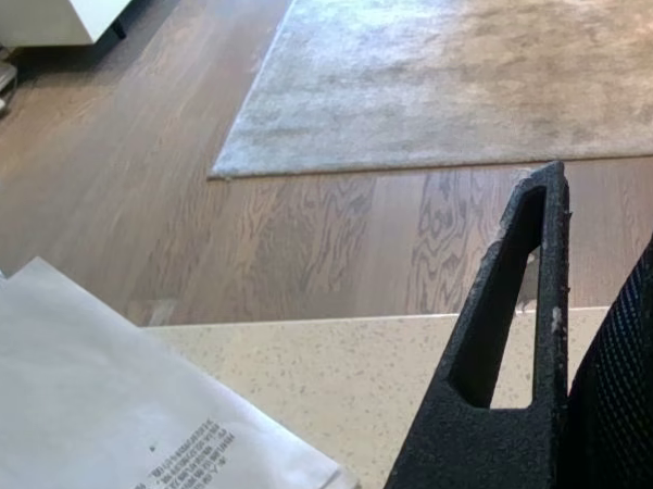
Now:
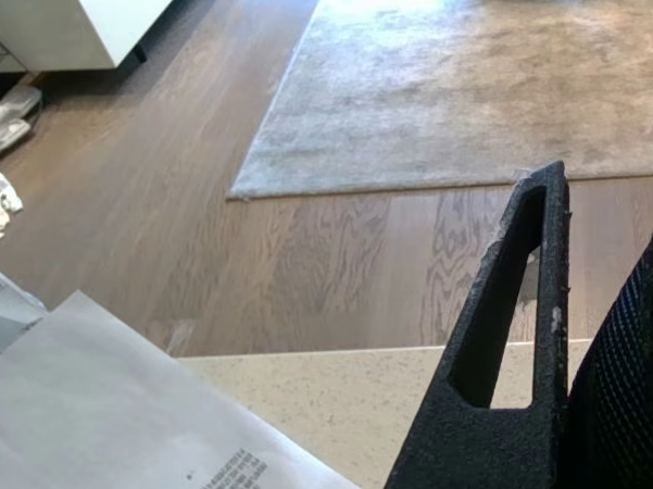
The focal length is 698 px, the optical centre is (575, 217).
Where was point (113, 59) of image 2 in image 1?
[91, 35]
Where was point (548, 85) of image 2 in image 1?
[536, 64]
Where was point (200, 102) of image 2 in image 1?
[181, 80]
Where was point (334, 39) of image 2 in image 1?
[318, 17]
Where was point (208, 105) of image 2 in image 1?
[189, 83]
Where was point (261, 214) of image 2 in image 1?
[243, 193]
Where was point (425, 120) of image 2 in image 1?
[411, 99]
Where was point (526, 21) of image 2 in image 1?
[514, 0]
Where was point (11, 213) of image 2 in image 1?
out of view
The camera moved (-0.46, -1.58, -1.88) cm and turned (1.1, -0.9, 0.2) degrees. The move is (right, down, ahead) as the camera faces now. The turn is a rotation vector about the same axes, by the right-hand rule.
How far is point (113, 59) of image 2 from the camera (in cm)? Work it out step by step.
Same point in image 1: (91, 35)
Lens distortion: small
Corrected for the turn = (91, 35) rotated by (-1.1, 0.9, -0.2) degrees = (109, 53)
Parallax in y = 53 - 59 = -6 px, too small to triangulate
Depth: about 222.4 cm
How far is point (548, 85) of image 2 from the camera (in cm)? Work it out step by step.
Same point in image 1: (536, 64)
Lens distortion: small
Corrected for the turn = (536, 64) rotated by (-1.1, 0.9, -0.2) degrees = (547, 78)
Parallax in y = 78 - 85 = -7 px, too small to triangulate
Depth: about 227.2 cm
